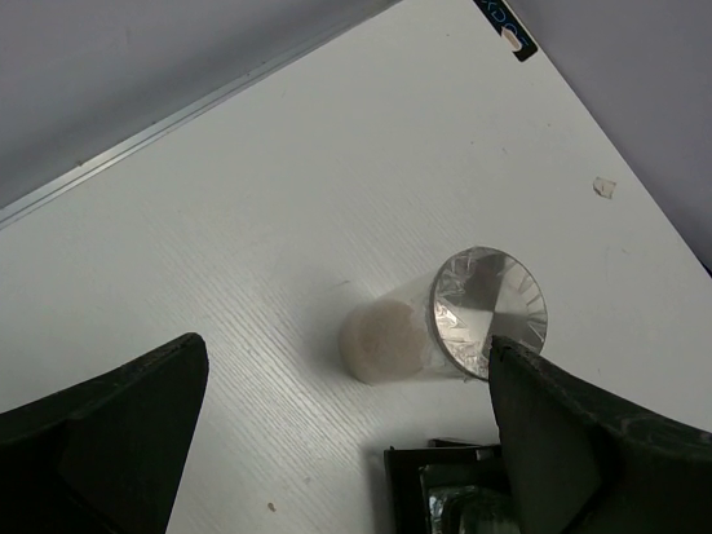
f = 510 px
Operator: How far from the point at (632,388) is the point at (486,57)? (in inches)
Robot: 13.8 in
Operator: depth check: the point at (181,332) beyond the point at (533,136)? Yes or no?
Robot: No
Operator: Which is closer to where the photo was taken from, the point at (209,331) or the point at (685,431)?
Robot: The point at (685,431)
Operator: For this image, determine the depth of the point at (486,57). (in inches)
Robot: 19.9 in
